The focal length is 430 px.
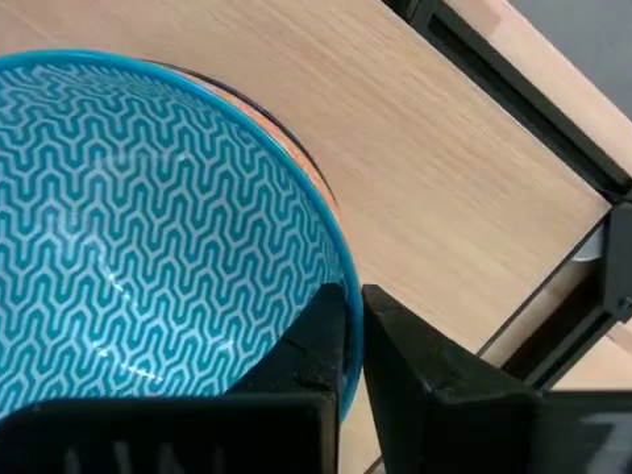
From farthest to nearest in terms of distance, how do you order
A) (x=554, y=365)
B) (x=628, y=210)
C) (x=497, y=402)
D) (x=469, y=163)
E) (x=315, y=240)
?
(x=554, y=365) → (x=628, y=210) → (x=469, y=163) → (x=315, y=240) → (x=497, y=402)

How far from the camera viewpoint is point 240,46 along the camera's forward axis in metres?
0.163

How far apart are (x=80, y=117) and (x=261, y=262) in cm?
6.3

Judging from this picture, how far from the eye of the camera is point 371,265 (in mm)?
196

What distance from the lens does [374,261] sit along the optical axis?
0.195 meters

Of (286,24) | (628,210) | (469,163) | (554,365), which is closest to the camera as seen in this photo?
(286,24)

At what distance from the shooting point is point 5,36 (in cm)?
15.5

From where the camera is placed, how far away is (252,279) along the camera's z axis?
13.2cm

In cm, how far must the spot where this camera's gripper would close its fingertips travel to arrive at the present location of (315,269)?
2.0

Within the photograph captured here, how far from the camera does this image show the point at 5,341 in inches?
4.86

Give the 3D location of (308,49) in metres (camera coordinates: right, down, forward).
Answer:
(-0.003, -0.072, 0.165)

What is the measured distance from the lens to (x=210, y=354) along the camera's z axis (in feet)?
0.443

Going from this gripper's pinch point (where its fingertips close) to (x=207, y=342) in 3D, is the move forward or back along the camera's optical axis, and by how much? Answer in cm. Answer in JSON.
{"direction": "forward", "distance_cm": 2.7}

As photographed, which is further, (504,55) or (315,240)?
(504,55)

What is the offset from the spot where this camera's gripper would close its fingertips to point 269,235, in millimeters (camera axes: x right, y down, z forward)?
(-24, -20, 18)

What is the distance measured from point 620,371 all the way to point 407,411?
10.81 inches

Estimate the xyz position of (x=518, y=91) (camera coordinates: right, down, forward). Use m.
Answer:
(0.091, -0.066, 0.193)

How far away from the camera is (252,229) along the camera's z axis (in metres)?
0.128

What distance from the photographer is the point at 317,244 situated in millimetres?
120

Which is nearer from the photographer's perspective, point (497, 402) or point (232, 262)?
point (497, 402)

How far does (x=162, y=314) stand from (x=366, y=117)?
10.8 centimetres

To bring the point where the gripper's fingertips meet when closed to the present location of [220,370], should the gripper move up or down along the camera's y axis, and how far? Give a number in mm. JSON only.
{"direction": "down", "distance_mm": 22}

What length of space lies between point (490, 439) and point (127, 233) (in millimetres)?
118

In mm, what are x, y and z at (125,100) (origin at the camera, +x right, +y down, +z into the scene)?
(-50, -36, 112)

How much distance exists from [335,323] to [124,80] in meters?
0.079

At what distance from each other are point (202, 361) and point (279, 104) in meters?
0.101

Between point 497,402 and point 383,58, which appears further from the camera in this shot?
point 383,58
